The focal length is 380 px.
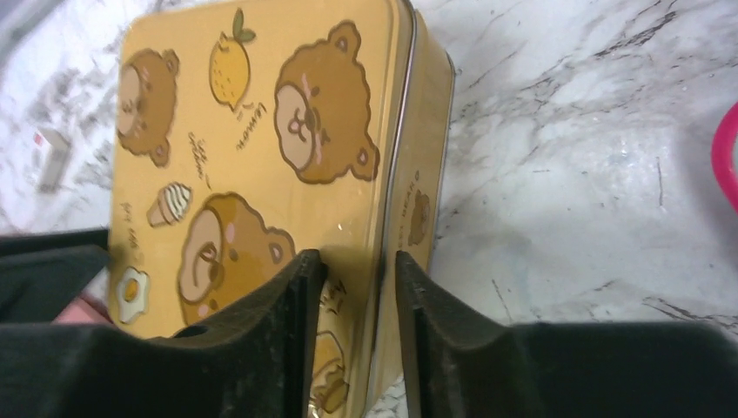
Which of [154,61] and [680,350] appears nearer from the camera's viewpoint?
[680,350]

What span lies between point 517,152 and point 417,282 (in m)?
0.103

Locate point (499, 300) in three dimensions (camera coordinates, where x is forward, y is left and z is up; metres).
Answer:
(0.185, -0.063, -0.044)

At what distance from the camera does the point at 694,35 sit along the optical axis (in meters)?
0.150

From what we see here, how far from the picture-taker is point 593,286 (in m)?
0.167

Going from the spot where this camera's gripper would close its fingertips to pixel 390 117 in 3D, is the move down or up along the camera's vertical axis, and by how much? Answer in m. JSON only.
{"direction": "up", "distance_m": 0.052}

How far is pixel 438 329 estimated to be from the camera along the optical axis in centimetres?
7.4

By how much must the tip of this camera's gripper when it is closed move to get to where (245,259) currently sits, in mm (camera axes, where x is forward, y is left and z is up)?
(25, 53, -4)

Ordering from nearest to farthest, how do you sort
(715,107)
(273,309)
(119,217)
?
(273,309)
(715,107)
(119,217)

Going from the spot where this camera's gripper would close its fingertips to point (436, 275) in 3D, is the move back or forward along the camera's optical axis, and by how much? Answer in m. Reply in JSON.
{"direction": "forward", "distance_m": 0.049}

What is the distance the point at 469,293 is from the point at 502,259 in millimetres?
24

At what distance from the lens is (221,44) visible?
0.175 meters

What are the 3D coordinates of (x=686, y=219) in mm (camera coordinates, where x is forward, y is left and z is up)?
(152, -128, -3)

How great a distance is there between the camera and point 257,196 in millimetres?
168

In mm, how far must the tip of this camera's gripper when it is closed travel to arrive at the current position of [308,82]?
73

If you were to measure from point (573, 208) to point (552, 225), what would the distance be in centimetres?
1.2

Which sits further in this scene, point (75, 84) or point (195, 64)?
point (75, 84)

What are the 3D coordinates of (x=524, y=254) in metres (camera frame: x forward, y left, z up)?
(0.179, -0.073, -0.021)

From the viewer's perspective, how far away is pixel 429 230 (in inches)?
7.44

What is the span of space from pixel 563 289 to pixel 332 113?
0.424 feet

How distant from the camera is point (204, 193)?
187 millimetres

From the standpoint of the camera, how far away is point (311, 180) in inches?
6.01

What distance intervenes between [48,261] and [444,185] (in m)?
0.210

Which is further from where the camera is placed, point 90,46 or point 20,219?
point 20,219

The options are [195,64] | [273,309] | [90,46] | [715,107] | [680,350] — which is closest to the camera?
[680,350]

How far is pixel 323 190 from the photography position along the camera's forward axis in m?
0.150

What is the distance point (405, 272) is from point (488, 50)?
0.127 meters
